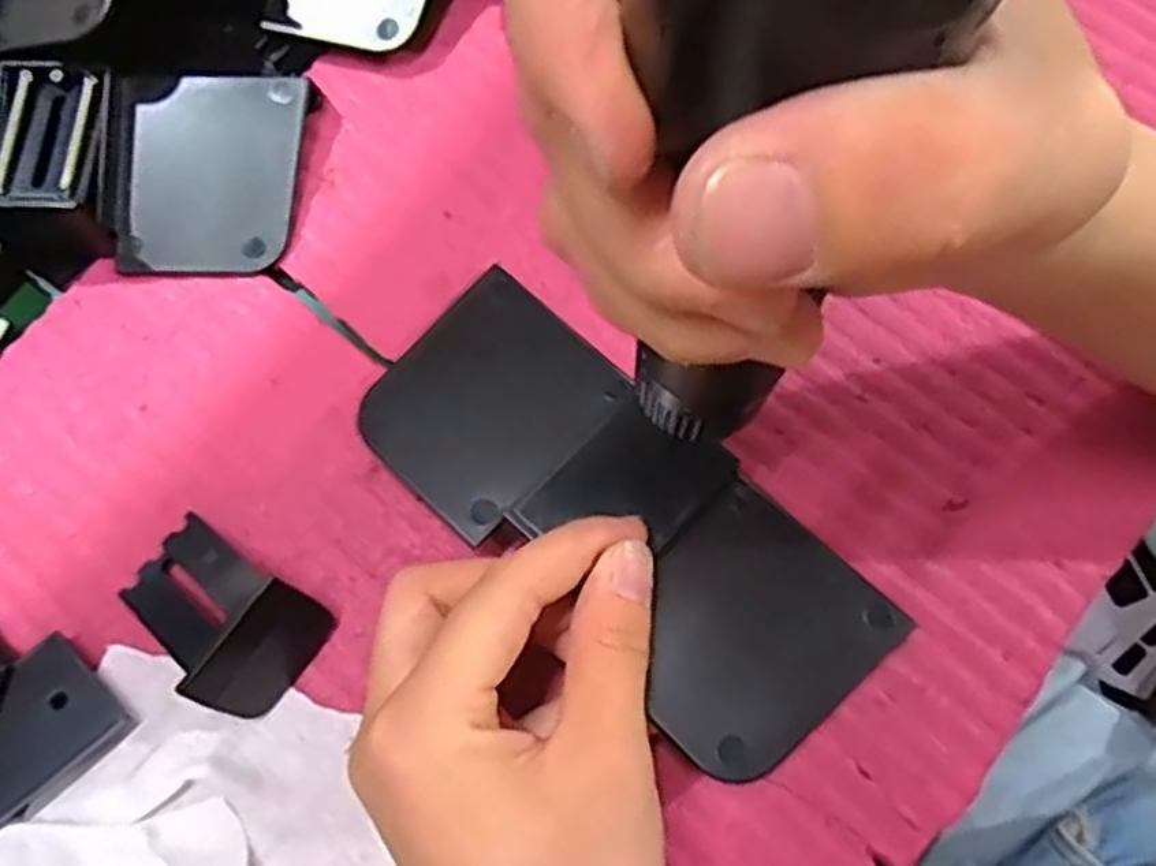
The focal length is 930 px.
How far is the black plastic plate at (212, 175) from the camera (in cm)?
32.3
